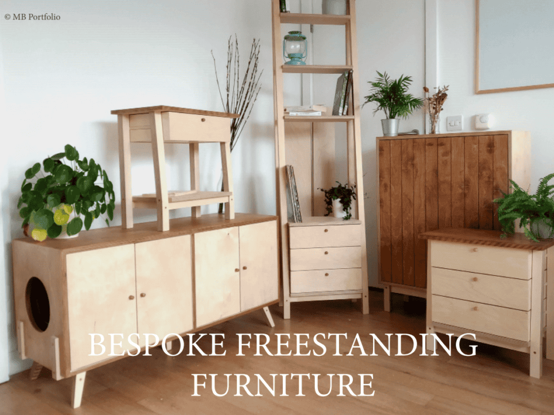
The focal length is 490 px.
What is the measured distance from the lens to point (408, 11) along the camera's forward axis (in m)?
3.57

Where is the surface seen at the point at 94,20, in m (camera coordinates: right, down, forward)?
(-1.00, -1.03, 2.70)

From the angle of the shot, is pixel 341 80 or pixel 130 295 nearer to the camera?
pixel 130 295

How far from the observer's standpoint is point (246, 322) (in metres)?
3.20

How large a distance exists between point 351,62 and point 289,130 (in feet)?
2.19

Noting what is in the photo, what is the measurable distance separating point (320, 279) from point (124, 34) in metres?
1.91

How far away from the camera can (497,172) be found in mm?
2775

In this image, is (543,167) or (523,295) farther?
(543,167)

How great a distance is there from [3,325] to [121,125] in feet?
3.65

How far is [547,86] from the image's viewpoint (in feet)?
9.73

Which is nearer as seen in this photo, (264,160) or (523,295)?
(523,295)

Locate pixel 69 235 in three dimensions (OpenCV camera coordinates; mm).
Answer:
(-942, 128, 2230)

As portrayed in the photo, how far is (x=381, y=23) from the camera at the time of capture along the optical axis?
3728mm

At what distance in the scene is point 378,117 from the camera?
378cm

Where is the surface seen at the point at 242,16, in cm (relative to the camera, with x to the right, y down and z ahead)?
(-25, -140, 359)

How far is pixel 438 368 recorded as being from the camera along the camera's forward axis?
7.95ft

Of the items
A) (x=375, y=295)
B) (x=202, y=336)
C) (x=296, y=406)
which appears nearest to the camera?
(x=296, y=406)

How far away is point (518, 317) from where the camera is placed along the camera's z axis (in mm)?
2354

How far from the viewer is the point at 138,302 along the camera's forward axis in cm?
228

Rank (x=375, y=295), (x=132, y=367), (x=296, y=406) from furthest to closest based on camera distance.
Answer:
(x=375, y=295), (x=132, y=367), (x=296, y=406)

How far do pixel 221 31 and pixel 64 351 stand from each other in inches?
93.1

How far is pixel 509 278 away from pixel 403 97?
4.74 feet

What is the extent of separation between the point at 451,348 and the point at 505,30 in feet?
6.57
